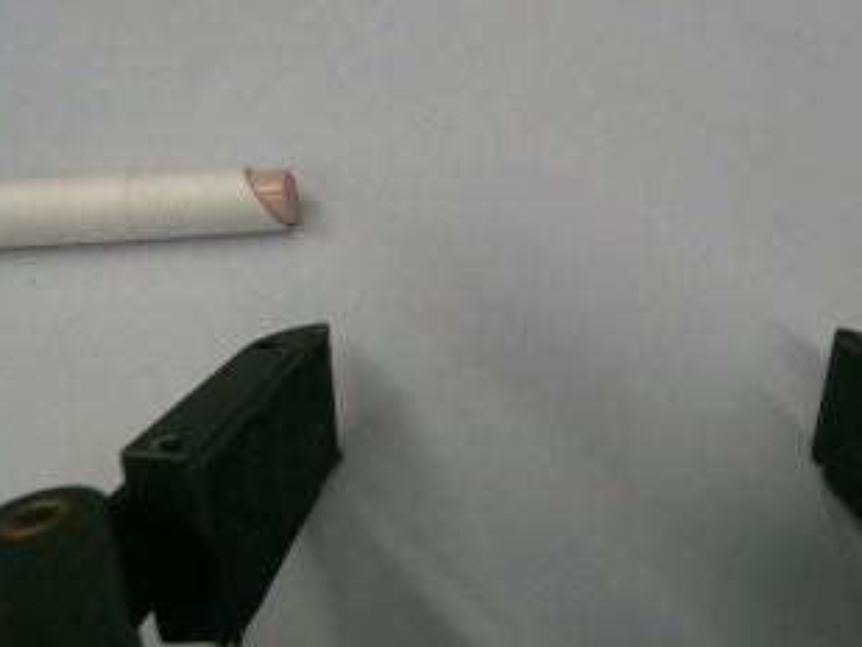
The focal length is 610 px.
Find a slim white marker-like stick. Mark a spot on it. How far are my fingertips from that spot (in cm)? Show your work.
Where the fingertips would meet: pixel (563, 347), depth ≈ 11.2 cm
Slim white marker-like stick: pixel (107, 207), depth ≈ 11.1 cm
Forward = object depth - fingertip depth = 11.1 - 11.2 = -0.1 cm
Right of the fingertips ≈ -8.4 cm
Down from the fingertips ≈ -2.6 cm
Total distance = √(forward² + right² + down²) = √((-0.1)² + (-8.4)² + (-2.6)²) = 8.8 cm
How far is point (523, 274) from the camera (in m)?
0.117
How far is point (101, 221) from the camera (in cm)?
11.2
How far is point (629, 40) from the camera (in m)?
0.150
